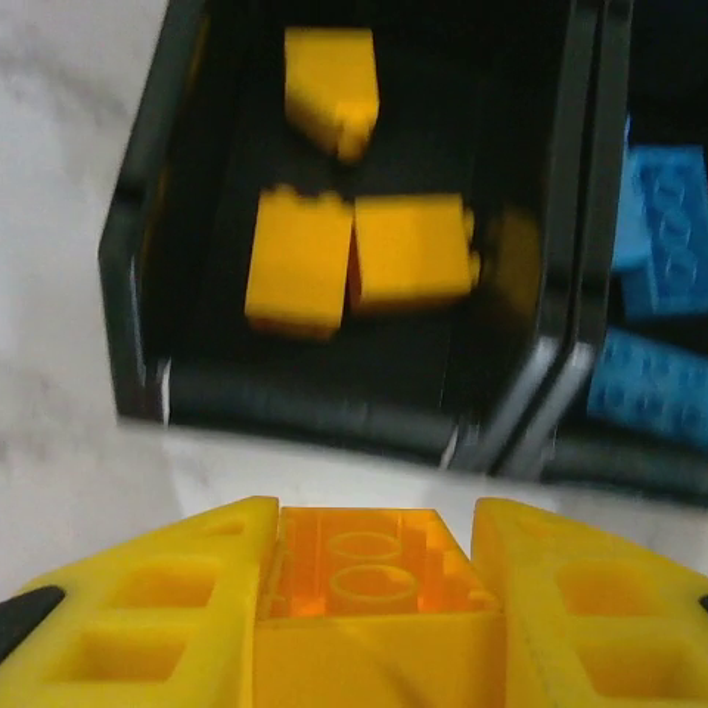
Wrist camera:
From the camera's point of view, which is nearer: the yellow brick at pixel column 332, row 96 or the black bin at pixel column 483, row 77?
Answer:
yellow brick
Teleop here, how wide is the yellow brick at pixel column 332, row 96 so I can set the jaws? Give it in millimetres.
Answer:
35
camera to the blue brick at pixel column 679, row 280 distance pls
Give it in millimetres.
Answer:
223
